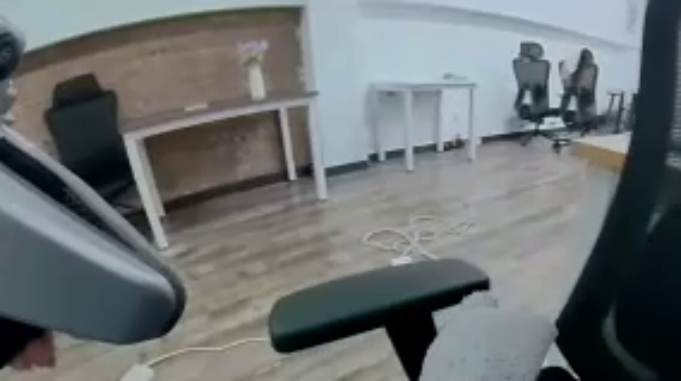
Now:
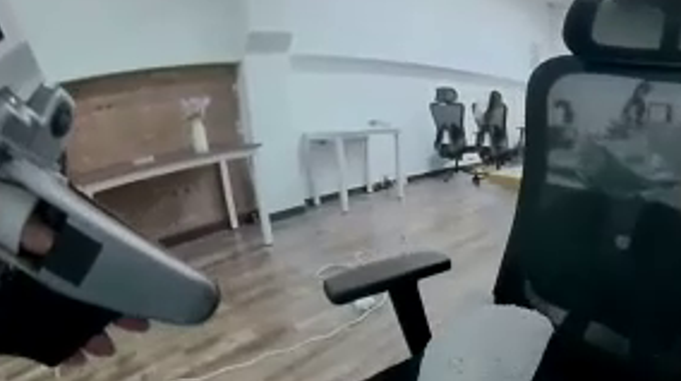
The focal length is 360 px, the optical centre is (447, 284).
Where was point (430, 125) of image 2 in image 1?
[511, 83]
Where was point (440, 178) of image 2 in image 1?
[517, 141]
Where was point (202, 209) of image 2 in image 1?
[259, 159]
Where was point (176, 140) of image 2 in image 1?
[233, 86]
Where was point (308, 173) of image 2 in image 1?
[373, 126]
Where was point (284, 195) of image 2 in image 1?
[345, 148]
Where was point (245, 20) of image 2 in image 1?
out of view
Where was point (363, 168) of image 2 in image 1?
[433, 125]
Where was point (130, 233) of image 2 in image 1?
moved
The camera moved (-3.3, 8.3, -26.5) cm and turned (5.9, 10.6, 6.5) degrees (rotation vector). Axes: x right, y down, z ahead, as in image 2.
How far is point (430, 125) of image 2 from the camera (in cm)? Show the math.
Match in image 1: (511, 83)
Lens distortion: too large to triangulate
Estimated depth ≈ 440.0 cm
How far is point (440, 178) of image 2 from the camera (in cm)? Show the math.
Match in image 1: (517, 141)
Lens distortion: too large to triangulate
Estimated depth ≈ 467.1 cm
